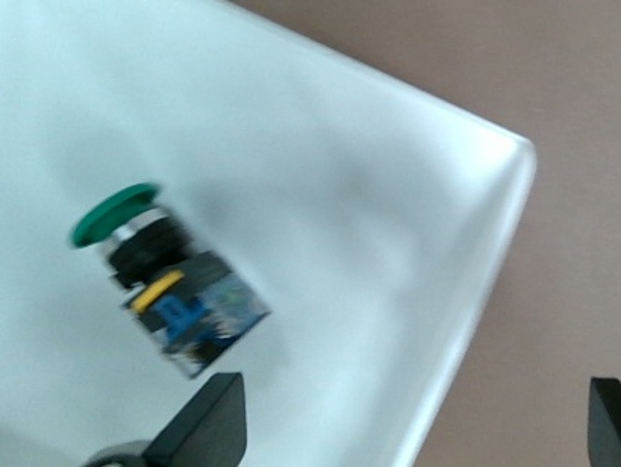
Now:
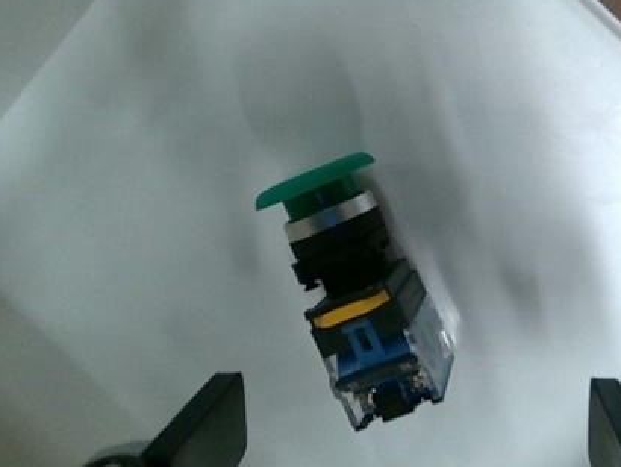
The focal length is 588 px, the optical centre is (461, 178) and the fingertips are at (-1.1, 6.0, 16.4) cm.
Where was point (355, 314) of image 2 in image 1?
[157, 294]
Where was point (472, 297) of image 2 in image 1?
[270, 263]
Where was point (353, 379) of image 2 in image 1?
[176, 342]
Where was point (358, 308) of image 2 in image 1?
[158, 289]
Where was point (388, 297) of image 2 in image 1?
[182, 275]
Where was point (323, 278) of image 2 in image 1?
[141, 279]
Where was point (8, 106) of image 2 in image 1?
out of view
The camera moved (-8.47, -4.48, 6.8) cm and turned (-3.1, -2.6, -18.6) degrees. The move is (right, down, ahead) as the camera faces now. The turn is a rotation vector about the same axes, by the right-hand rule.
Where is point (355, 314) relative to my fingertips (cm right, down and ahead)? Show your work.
Same point in image 1: (157, 294)
Lens distortion: small
Corrected for the turn = (157, 294) rotated by (3.1, 2.6, 18.6) degrees = (176, 164)
Disparity in x = 176 - 355 = -179 px
Pixels from centre = 176 - 461 = -285 px
Depth = (focal length * move right - pixels from centre * move ahead) / disparity = (588 * (-8.47) - (-285) * 6.8) / (-179) = (-4980.36 - (-1938)) / (-179) = -3042.36 / (-179) = 17.0 cm
Right of the camera = (x - centre x) * depth / focal length = (355 - 461) * 17.0 / 588 = -3.1 cm
Down from the camera = (y - centre y) * depth / focal length = (314 - 178) * 17.0 / 588 = 3.9 cm
Offset = (right, down, depth) - fingertips = (-3.1, 3.9, 17.0) - (-1.1, 6.0, 16.4) = (-2.0, -2.1, 0.6) cm
If I closed now, would that point be between the fingertips? no
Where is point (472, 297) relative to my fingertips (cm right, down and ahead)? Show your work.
Same point in image 1: (270, 263)
Lens distortion: small
Corrected for the turn = (270, 263) rotated by (3.1, 2.6, 18.6) degrees = (288, 171)
Disparity in x = 288 - 472 = -184 px
Pixels from centre = 288 - 461 = -173 px
Depth = (focal length * move right - pixels from centre * move ahead) / disparity = (588 * (-8.47) - (-173) * 6.8) / (-184) = (-4980.36 - (-1176.4)) / (-184) = -3803.96 / (-184) = 20.7 cm
Right of the camera = (x - centre x) * depth / focal length = (472 - 461) * 20.7 / 588 = 0.4 cm
Down from the camera = (y - centre y) * depth / focal length = (297 - 178) * 20.7 / 588 = 4.2 cm
Offset = (right, down, depth) - fingertips = (0.4, 4.2, 20.7) - (-1.1, 6.0, 16.4) = (1.5, -1.8, 4.3) cm
If I closed now, would that point be between the fingertips? no
